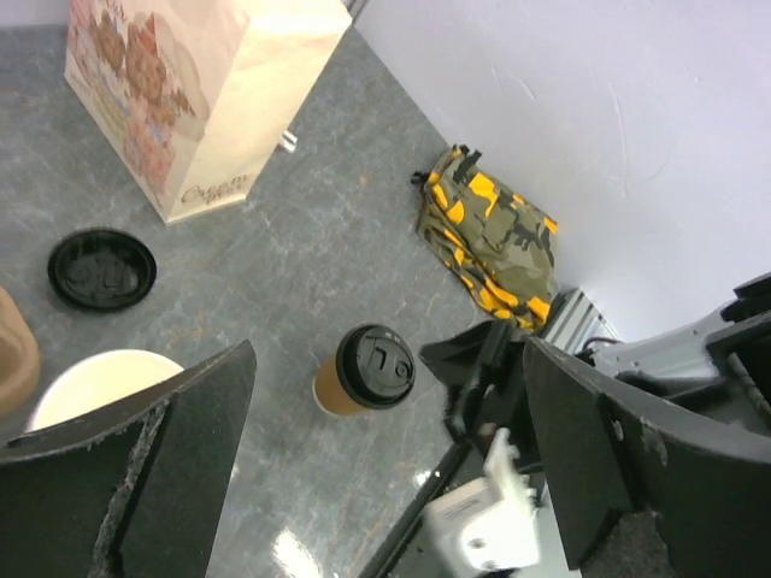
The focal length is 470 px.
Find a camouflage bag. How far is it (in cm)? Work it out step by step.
Position in the image: (490, 235)
Opposite edges: (427, 173), (551, 297)
Size in the image = √((551 − 427)² + (297 − 173)²) = 175 px
True size ≈ 30.4 cm
Distance = focal length × true size / size in the image = 470 × 30.4 / 175 = 81.6 cm
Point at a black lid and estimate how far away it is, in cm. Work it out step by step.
Position in the image: (376, 361)
Opposite edges: (376, 325), (376, 408)
Size in the image = 408 − 325 = 83 px
True size ≈ 8.2 cm
Distance = focal length × true size / size in the image = 470 × 8.2 / 83 = 46.4 cm
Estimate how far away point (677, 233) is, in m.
0.810
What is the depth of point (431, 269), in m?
0.739
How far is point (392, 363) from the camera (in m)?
0.476
